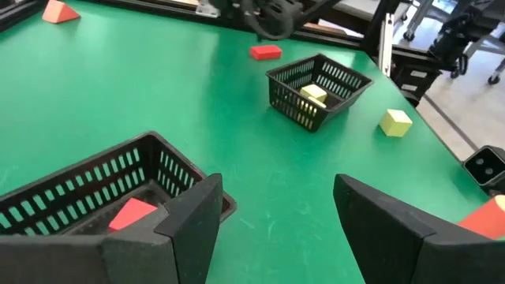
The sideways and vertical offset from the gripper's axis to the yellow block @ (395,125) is 0.205 m right and 0.049 m down.
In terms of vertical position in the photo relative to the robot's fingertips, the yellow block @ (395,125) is further up.
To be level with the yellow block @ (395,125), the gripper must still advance 0.281 m.
